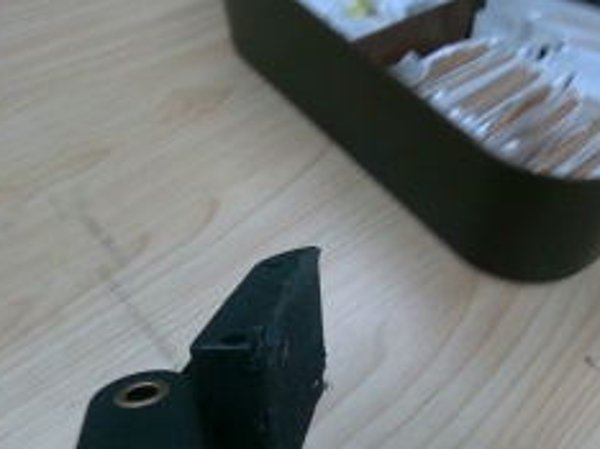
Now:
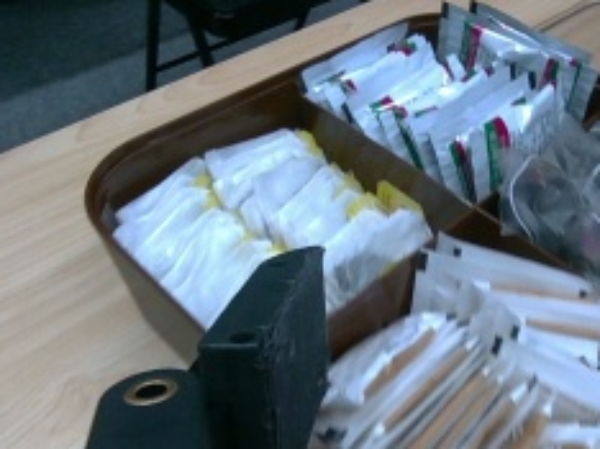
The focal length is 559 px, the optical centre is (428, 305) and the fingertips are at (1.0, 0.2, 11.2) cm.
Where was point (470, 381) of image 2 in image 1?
[514, 70]
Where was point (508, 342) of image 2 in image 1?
[553, 52]
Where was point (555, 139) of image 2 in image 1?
out of view
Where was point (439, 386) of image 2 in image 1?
[488, 71]
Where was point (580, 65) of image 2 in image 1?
out of view
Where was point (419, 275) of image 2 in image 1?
[479, 13]
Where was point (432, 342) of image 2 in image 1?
[485, 50]
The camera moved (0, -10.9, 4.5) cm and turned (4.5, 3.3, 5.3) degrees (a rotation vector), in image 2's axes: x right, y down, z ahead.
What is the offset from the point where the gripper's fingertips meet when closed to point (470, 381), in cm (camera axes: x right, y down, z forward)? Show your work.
Same point in image 1: (514, 70)
Lens distortion: small
Without the rotation = (514, 70) rotated by (-4.5, -3.3, -5.3) degrees = (460, 116)
Disparity in y = 116 - 381 = -265 px
Pixels from centre = 116 - 305 = -189 px
Depth = (focal length * move down - pixels from centre * move ahead) / disparity = (559 * (-10.9) - (-189) * 4.5) / (-265) = (-6093.1 - (-850.5)) / (-265) = -5242.6 / (-265) = 19.8 cm
Right of the camera = (x - centre x) * depth / focal length = (470 - 428) * 19.8 / 559 = 1.5 cm
Down from the camera = (y - centre y) * depth / focal length = (381 - 305) * 19.8 / 559 = 2.7 cm
From the fingertips = (right, down, depth) - fingertips = (1.5, 2.7, 19.8) - (1.0, 0.2, 11.2) = (0.5, 2.5, 8.6) cm
Between the fingers? no
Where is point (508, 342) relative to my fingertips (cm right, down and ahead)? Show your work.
Same point in image 1: (553, 52)
Lens distortion: small
Without the rotation = (553, 52) rotated by (-4.5, -3.3, -5.3) degrees = (495, 97)
Disparity in y = 97 - 342 = -245 px
Pixels from centre = 97 - 305 = -208 px
Depth = (focal length * move down - pixels from centre * move ahead) / disparity = (559 * (-10.9) - (-208) * 4.5) / (-245) = (-6093.1 - (-936)) / (-245) = -5157.1 / (-245) = 21.0 cm
Right of the camera = (x - centre x) * depth / focal length = (508 - 428) * 21.0 / 559 = 3.0 cm
Down from the camera = (y - centre y) * depth / focal length = (342 - 305) * 21.0 / 559 = 1.4 cm
From the fingertips = (right, down, depth) - fingertips = (3.0, 1.4, 21.0) - (1.0, 0.2, 11.2) = (2.0, 1.2, 9.8) cm
Between the fingers? no
